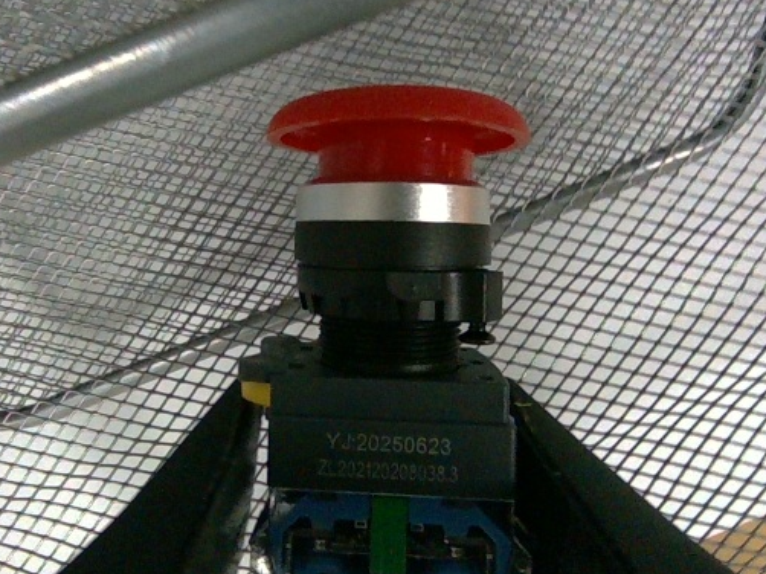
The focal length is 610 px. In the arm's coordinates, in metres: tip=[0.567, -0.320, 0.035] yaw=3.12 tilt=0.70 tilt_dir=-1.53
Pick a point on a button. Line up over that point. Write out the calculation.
Button: pixel (392, 252)
Going straight down, the gripper lands at: (365, 373)
Offset right in the image ≈ 0.003 m
Offset up in the image ≈ 0.016 m
Image right, in the arm's axes = (cos(yaw), sin(yaw)) = (cos(3.12), sin(3.12)) = (-1.000, 0.022)
Image up, in the arm's axes = (-sin(yaw), cos(yaw)) = (-0.022, -1.000)
Move = offset right · image right + offset up · image up = 0.003 · (-1.000, 0.022) + 0.016 · (-0.022, -1.000) = (-0.003, -0.016) m
New position = tip + move = (0.567, -0.320) + (-0.003, -0.016) = (0.564, -0.336) m
Length of the move = √((-0.003)² + (-0.016)²) = 0.016 m
Already lined up (within 0.02 m)? 0.016 < 0.02, so yes
